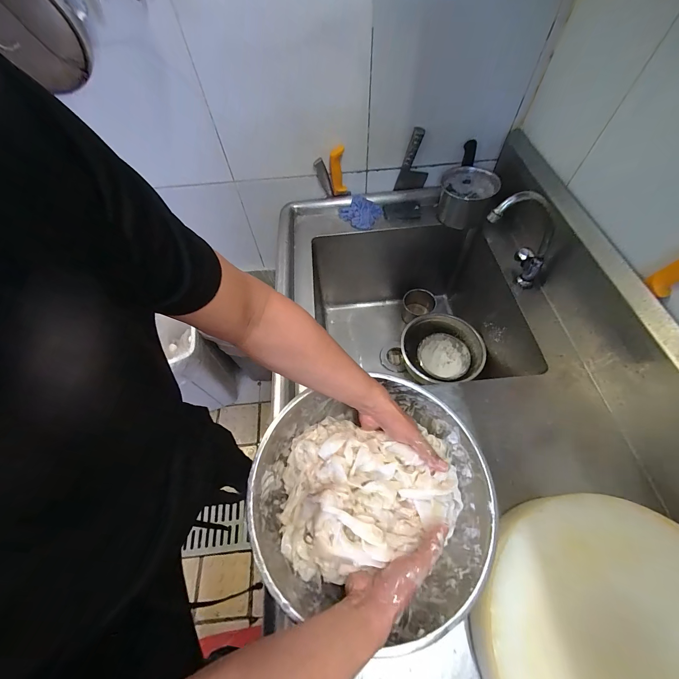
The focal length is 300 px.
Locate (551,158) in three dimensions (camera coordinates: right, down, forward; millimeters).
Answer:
(615, -526, 872)

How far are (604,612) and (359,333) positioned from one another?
0.84 m

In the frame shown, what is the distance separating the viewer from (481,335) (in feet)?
2.93

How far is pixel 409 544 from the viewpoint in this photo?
41.0 cm

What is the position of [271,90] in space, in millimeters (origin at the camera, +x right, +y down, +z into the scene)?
(-164, -604, 727)

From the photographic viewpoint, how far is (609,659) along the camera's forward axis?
0.37 metres

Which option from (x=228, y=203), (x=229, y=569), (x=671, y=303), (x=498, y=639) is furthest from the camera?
(x=229, y=569)

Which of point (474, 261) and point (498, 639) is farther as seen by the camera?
point (474, 261)

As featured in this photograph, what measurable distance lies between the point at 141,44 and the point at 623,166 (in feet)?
3.73

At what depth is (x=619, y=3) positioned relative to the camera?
1.675 feet

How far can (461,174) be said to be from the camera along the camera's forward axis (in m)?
0.84

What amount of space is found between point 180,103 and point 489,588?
3.586ft

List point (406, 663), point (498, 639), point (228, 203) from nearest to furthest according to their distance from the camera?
point (498, 639) → point (406, 663) → point (228, 203)

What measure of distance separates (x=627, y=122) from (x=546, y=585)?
3.093 ft

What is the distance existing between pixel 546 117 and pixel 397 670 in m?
1.19

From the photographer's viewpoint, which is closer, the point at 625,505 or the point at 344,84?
the point at 625,505

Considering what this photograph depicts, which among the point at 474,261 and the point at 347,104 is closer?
the point at 347,104

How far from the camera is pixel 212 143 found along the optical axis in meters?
0.77

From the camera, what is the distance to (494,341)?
0.85m

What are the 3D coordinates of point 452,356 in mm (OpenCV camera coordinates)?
(380, 59, 1012)

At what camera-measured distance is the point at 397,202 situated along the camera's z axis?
2.933 ft

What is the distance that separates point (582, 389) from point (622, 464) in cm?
14.7

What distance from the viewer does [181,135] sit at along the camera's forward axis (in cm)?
75.1
